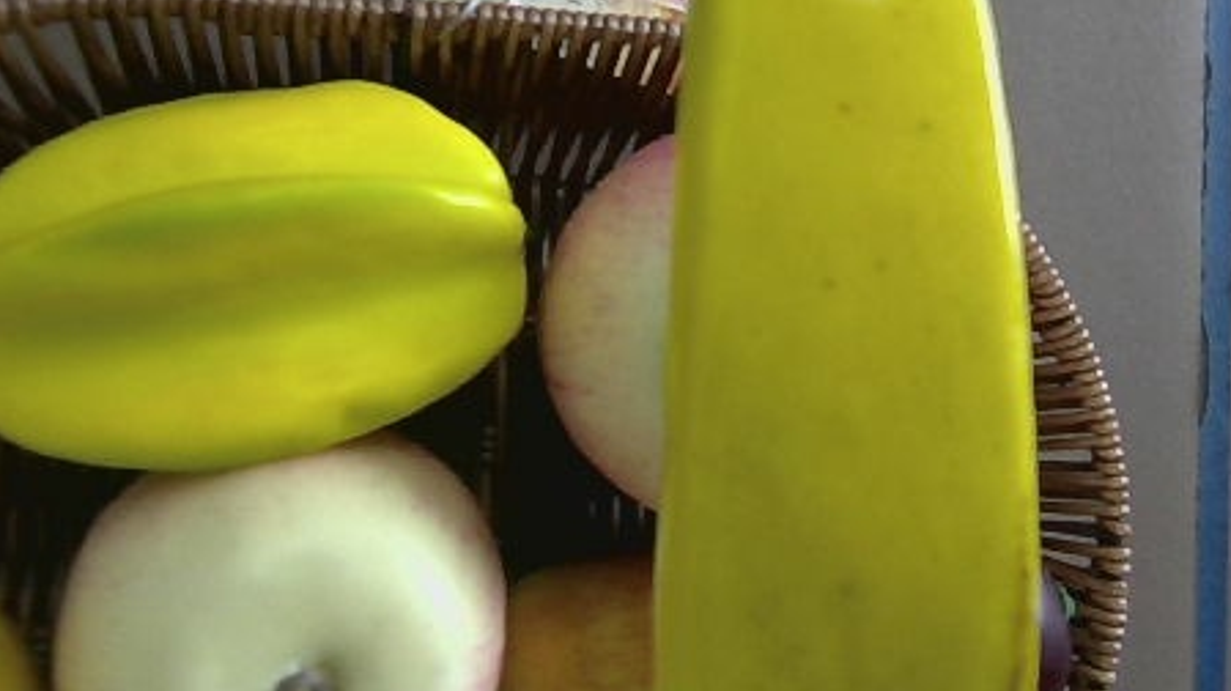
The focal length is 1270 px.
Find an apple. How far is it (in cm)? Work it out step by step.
Location: (278, 632)
Edges: (58, 629), (500, 629)
Span in pixels = 500 - 58 = 442 px
Actual span ≈ 7.4 cm
Distance from the camera = focal length * actual span / span in pixels = 1270 * 7.4 / 442 = 21.3 cm
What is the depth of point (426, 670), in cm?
21.6
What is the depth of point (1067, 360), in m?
0.290
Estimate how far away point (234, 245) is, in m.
0.211
